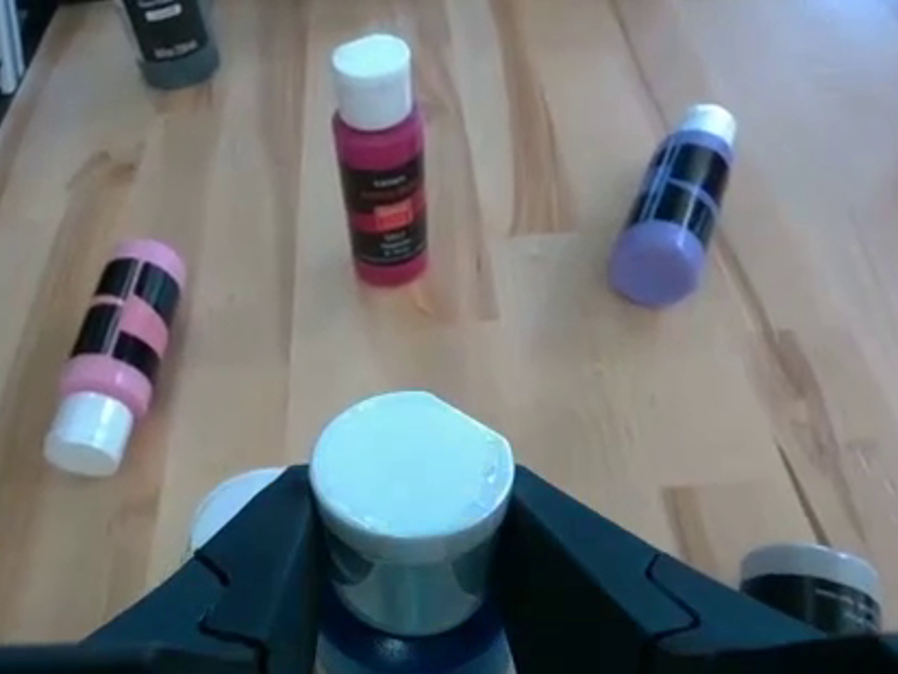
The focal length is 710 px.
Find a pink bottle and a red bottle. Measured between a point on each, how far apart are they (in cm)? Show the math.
Pink bottle: pixel (122, 342), depth ~ 26.8 cm
Red bottle: pixel (379, 125), depth ~ 24.9 cm
Offset in the image plane ~ 12.2 cm
Depth offset = 26.8 - 24.9 = 1.9 cm
Distance = sqrt(offset in the image plane**2 + depth offset**2) = sqrt(12.2**2 + 1.9**2) = 12.3 cm
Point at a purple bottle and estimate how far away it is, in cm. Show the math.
Location: (664, 244)
Edge pixels: (642, 189), (714, 220)
Apparent size = sqrt((714 - 642)**2 + (220 - 189)**2) = 78 px
Real size ~ 3.0 cm
Depth = focal length * real size / apparent size = 710 * 3.0 / 78 = 27.3 cm
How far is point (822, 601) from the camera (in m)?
0.183
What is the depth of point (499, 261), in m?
0.311
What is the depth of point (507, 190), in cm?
33.8
